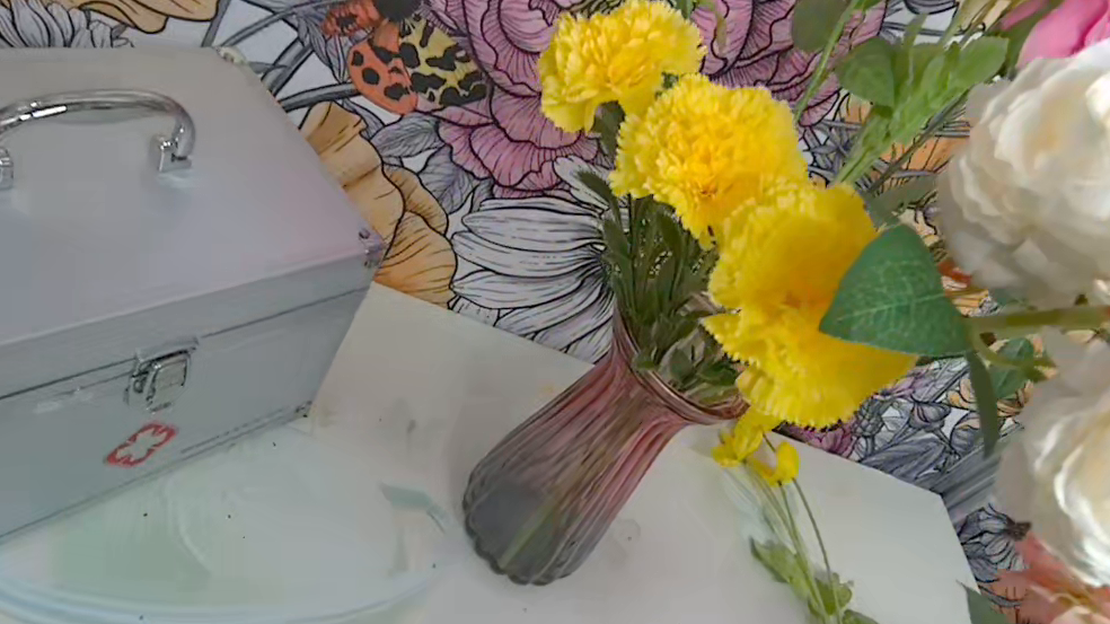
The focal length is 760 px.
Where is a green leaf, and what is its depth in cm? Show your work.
Position in the image: (891, 308)
Edge pixels: (890, 348), (914, 231)
Apparent size = sqrt((914 - 890)^2 + (348 - 231)^2) = 119 px
Actual size ≈ 3.2 cm
Distance = focal length * actual size / apparent size = 760 * 3.2 / 119 = 20.4 cm
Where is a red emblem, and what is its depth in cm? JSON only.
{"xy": [153, 436], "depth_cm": 41.0}
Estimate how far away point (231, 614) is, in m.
0.43
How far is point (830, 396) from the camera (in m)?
0.25
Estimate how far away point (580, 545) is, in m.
0.53
